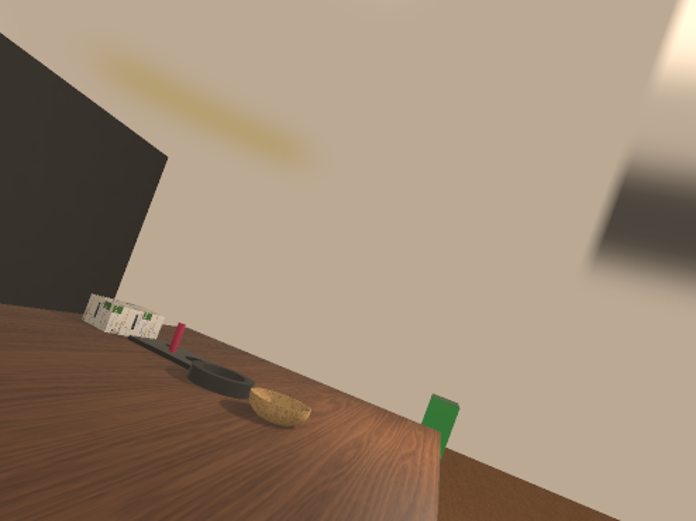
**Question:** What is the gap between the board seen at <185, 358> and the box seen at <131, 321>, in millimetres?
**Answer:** about 15 mm

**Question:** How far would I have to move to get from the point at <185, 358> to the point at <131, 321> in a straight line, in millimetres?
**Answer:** about 140 mm

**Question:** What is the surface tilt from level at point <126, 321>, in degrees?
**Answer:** about 90°

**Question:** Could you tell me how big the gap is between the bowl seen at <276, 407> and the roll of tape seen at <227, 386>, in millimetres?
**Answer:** about 29 mm

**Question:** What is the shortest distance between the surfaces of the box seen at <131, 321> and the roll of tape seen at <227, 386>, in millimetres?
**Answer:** about 200 mm

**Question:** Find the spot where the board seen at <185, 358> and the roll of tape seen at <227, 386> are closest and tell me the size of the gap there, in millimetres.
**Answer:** about 8 mm

